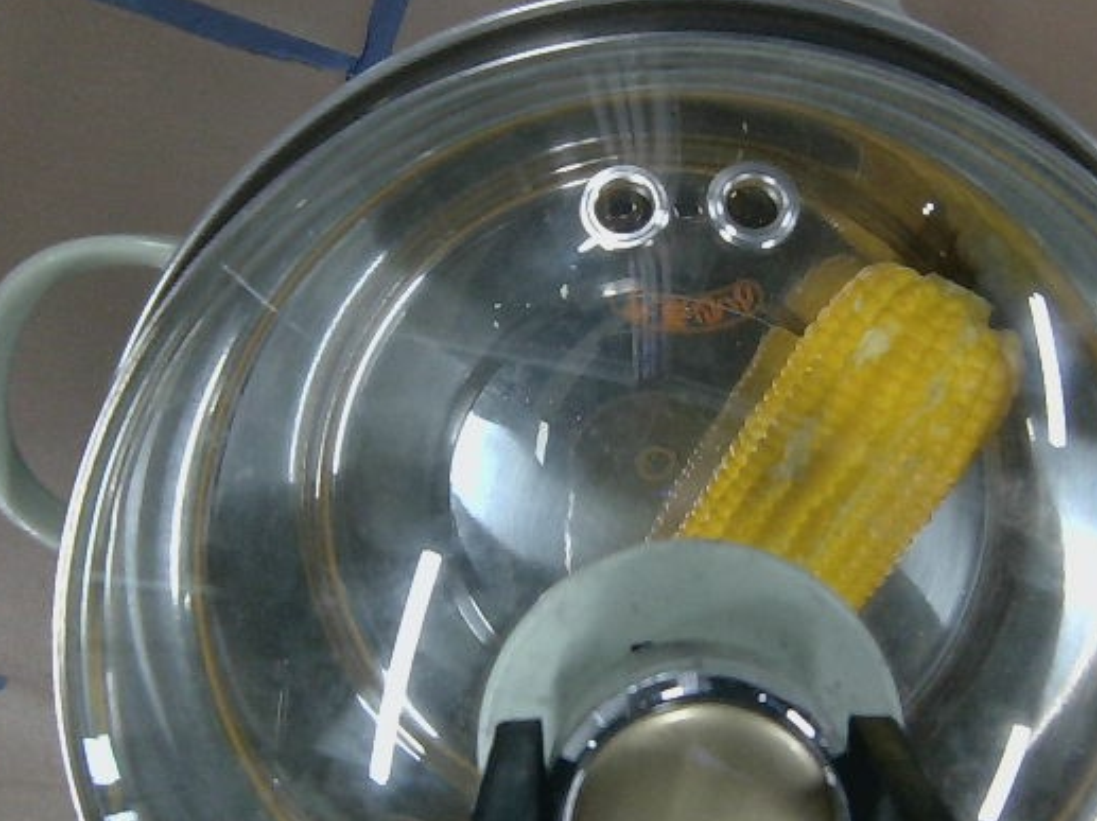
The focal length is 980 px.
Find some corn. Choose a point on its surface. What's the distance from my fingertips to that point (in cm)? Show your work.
Where the fingertips would meet: pixel (696, 780), depth ≈ 16.0 cm
Corn: pixel (868, 418), depth ≈ 23.4 cm
Forward = object depth − fingertip depth = 23.4 − 16.0 = 7.4 cm
Right of the fingertips ≈ 4.6 cm
Down from the fingertips ≈ -5.8 cm
Straight-line distance = √(forward² + right² + down²) = √(7.4² + 4.6² + (-5.8)²) = 10.5 cm
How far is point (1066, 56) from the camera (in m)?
0.312
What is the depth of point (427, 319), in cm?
24.5
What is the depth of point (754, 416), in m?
0.258
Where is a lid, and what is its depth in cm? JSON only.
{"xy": [427, 376], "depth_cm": 25.2}
